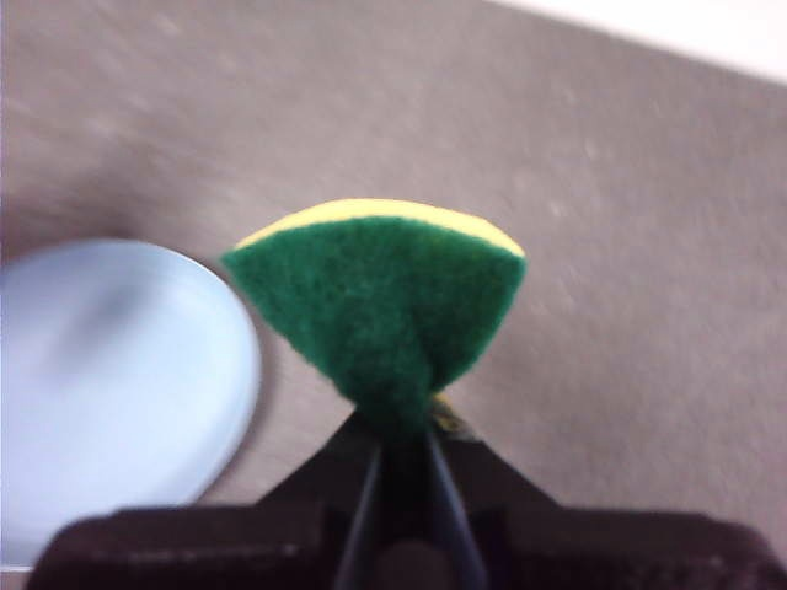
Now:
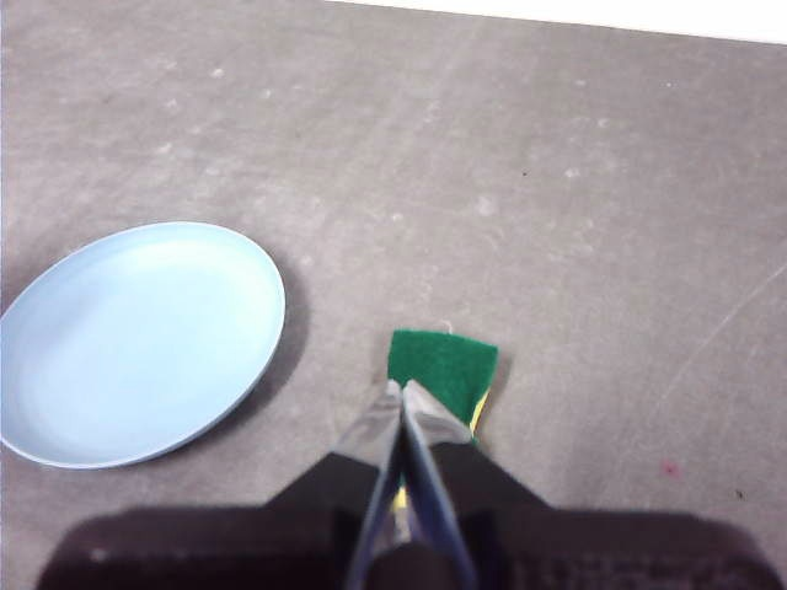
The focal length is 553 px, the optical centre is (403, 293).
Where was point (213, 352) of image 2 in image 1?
[169, 406]
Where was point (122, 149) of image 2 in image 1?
[49, 118]
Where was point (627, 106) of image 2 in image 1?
[619, 134]
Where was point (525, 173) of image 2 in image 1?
[514, 205]
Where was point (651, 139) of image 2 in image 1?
[640, 178]
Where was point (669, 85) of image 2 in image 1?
[660, 114]
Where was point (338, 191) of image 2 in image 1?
[312, 205]
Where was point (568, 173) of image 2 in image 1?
[558, 210]
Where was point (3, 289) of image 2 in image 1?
out of view
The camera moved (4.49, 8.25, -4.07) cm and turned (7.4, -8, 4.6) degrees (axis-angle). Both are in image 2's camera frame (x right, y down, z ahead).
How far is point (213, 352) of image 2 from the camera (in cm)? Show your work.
In image 1: (169, 406)
Lens distortion: small
With the camera's turn undone = (169, 406) rotated by (-7.4, 8, -4.6) degrees = (261, 491)
Shift in y = 491 - 352 = 139 px
Pixels from centre = 491 - 293 = 198 px
Depth = (focal length · move down - pixels from centre · move ahead) / shift = (553 · 8.25 - 198 · (-4.07)) / 139 = (4562.25 - (-805.86)) / 139 = 5368.11 / 139 = 38.6 cm
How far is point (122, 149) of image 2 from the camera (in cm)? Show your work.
In image 1: (49, 118)
Lens distortion: small
With the camera's turn undone = (49, 118) rotated by (-7.4, 8, -4.6) degrees = (149, 227)
Shift in y = 227 - 149 = 78 px
Pixels from centre = 227 - 293 = -66 px
Depth = (focal length · move down - pixels from centre · move ahead) / shift = (553 · 8.25 - (-66) · (-4.07)) / 78 = (4562.25 - 268.62) / 78 = 4293.63 / 78 = 55.0 cm
